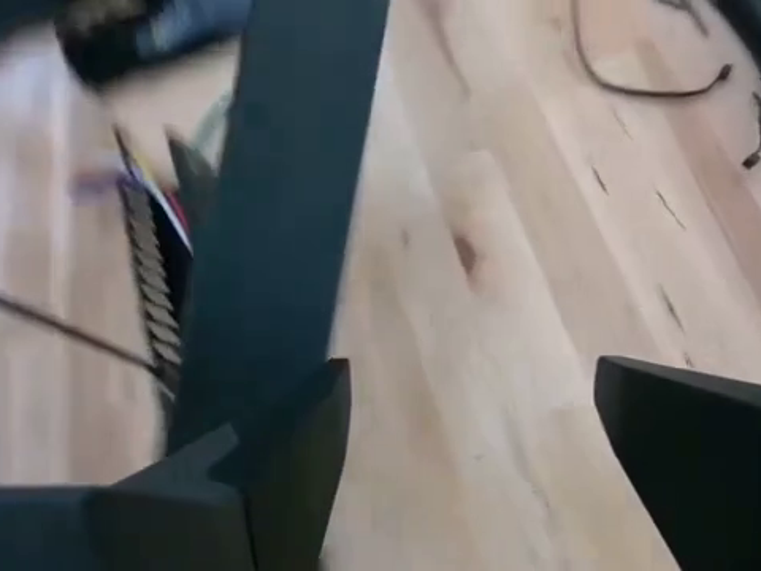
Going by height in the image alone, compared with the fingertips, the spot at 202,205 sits higher.
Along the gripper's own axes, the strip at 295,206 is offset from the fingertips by 1.5 inches to the left, 1.3 inches up and 0.4 inches forward.
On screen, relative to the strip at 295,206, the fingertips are lower.
